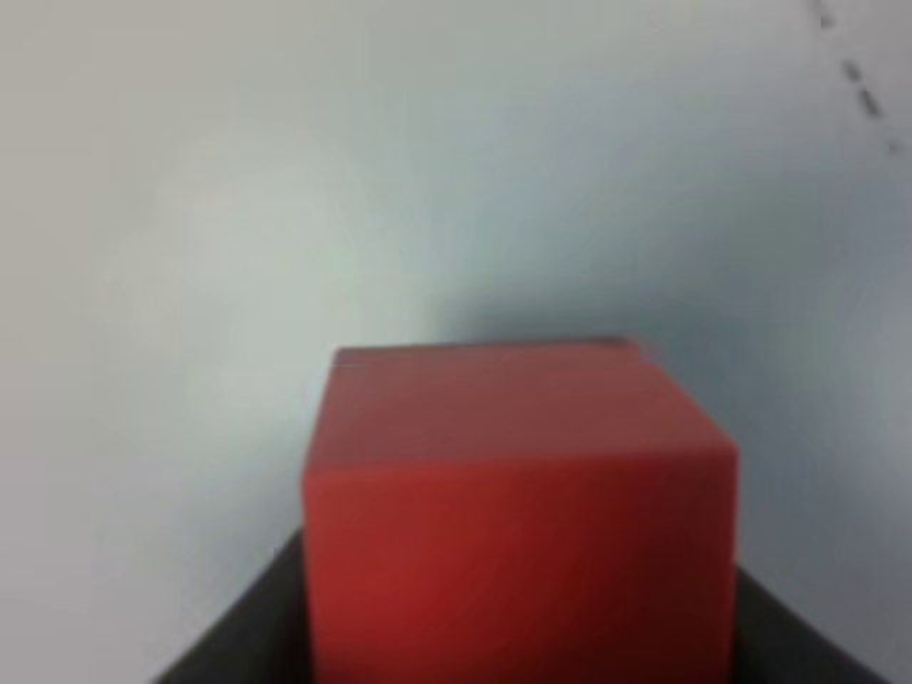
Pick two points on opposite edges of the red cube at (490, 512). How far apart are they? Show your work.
Real span ≈ 4.8 cm
Edge pixels: (305, 512), (734, 512)
Span in pixels = 734 - 305 = 429 px
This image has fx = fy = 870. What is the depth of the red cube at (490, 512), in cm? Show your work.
Distance = focal length * real span / span in pixels = 870 * 4.8 / 429 = 9.7 cm
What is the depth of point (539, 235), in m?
0.173
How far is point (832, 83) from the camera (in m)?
0.171
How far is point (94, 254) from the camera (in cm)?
17.1
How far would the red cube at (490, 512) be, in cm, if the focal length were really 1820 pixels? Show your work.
Distance = focal length * real span / span in pixels = 1820 * 4.8 / 429 = 20.4 cm
